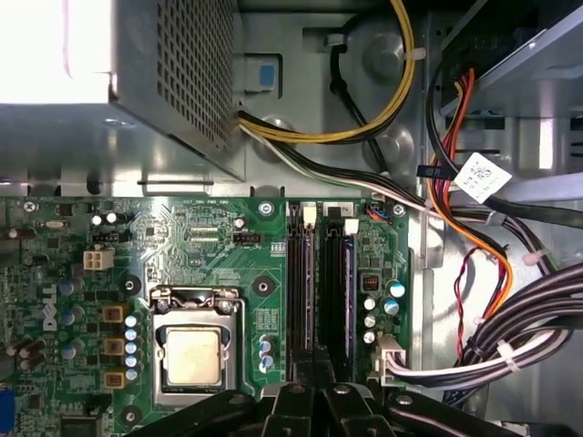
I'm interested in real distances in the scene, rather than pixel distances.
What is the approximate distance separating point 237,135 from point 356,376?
0.454 feet

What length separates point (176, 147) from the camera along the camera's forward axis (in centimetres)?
9.8

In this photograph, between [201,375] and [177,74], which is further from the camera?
[201,375]

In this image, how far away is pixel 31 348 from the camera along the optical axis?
195 millimetres

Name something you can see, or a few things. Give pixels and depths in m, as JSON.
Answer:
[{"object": "bare processor socket", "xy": [192, 350], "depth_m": 0.196}, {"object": "motherboard", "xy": [209, 246], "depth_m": 0.200}]

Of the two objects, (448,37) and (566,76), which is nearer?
(566,76)

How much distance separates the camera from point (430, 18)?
19.9 cm

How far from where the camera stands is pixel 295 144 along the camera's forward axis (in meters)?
0.199

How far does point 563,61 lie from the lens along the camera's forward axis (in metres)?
0.129

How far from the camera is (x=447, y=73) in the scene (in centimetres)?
17.0

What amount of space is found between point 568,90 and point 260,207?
0.154 m

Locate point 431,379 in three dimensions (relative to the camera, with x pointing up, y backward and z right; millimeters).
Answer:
(-66, -152, 60)

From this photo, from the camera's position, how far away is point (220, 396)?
106 mm

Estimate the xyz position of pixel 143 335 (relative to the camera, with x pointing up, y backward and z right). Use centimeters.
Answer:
(-6.3, -19.9, -8.1)

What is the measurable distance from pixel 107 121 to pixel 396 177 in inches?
6.54

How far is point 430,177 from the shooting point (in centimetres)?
17.2

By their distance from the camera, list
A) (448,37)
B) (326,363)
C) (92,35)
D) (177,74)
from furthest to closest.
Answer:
(448,37), (326,363), (177,74), (92,35)

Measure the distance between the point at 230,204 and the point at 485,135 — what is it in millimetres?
149
